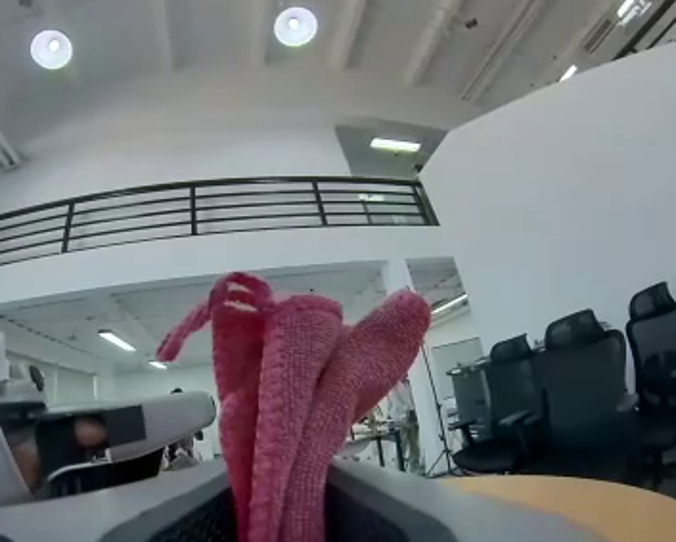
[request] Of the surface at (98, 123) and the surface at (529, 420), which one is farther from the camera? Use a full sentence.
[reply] Between the surface at (529, 420) and the surface at (98, 123), the one lying at greater depth is the surface at (98, 123).
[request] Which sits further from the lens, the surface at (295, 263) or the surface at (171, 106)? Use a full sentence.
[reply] Comparing the surface at (295, 263) and the surface at (171, 106), the more distant object is the surface at (171, 106).
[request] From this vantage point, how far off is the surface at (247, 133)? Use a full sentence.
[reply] The distance from the camera to the surface at (247, 133) comes out to 3.99 m.
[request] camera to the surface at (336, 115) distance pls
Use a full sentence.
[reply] The distance from the camera to the surface at (336, 115) is 4.55 m.
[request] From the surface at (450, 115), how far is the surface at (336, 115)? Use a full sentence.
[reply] The direct distance between the surface at (450, 115) and the surface at (336, 115) works out to 2.58 m.
